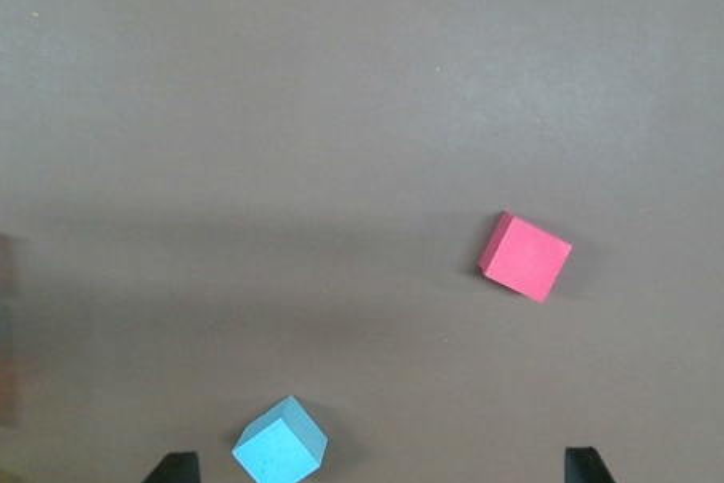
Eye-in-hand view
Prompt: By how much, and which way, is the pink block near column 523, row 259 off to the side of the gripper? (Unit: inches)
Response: Right by 4.0 in

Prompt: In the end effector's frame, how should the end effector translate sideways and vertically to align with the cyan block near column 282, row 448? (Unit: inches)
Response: Left by 4.7 in; down by 7.4 in

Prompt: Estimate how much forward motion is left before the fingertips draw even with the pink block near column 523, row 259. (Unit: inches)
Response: 15.3 in

